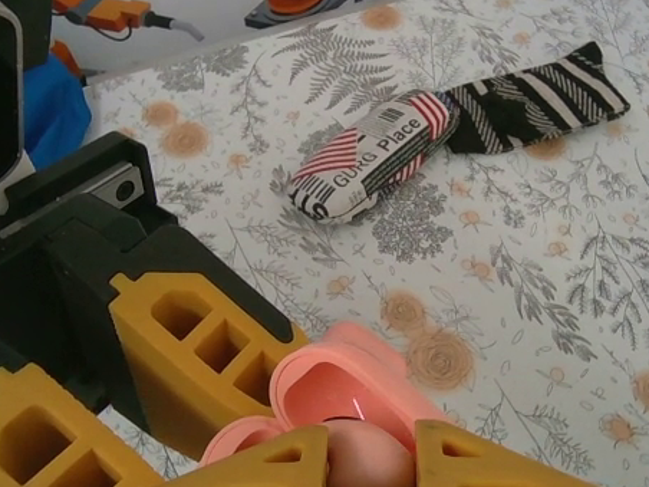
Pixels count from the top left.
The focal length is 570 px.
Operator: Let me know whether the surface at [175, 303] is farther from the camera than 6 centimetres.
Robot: yes
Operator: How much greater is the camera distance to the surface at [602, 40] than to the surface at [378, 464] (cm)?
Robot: 46
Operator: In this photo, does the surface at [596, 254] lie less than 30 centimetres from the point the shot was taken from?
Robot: no
